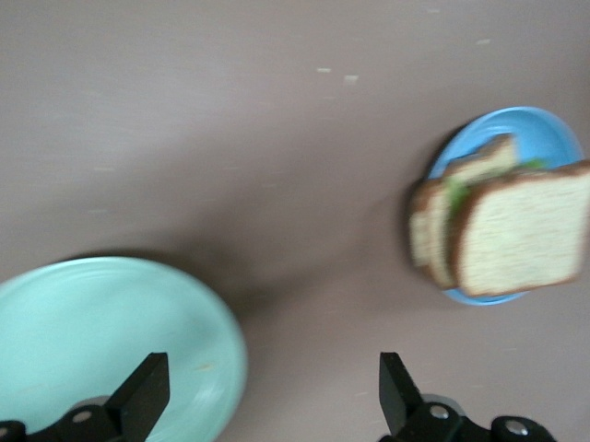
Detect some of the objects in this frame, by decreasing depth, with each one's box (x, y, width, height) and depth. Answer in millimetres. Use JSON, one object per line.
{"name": "blue plate", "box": [428, 107, 156, 199], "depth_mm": 362}
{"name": "sandwich", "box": [409, 134, 181, 163], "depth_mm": 291}
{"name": "blue plate", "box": [0, 257, 246, 185], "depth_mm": 271}

